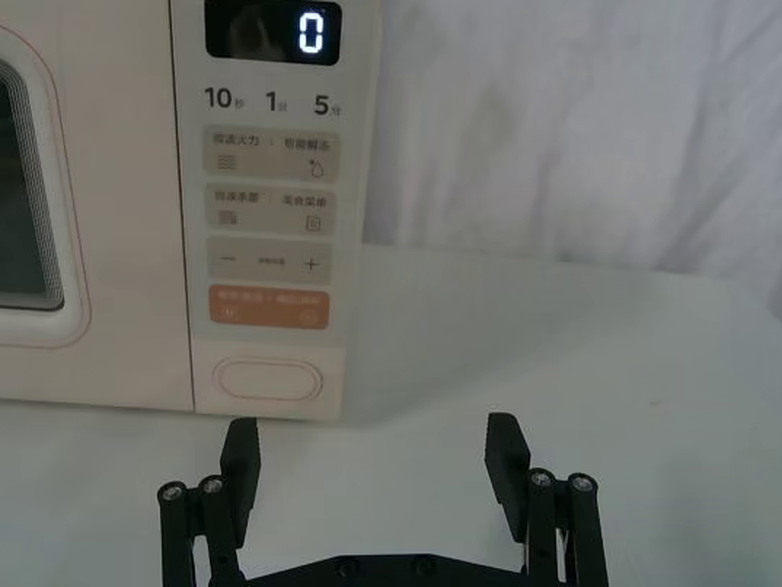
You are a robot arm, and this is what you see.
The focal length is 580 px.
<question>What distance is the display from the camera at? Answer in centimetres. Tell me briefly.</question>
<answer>The display sits 24.6 centimetres from the camera.</answer>
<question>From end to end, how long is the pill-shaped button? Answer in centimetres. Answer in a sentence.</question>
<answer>The longest measurement of the pill-shaped button is around 6.4 centimetres.</answer>
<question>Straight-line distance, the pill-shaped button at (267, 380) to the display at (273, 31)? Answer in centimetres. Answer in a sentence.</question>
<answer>Between the pill-shaped button and the display, the distance is 19.9 centimetres.</answer>
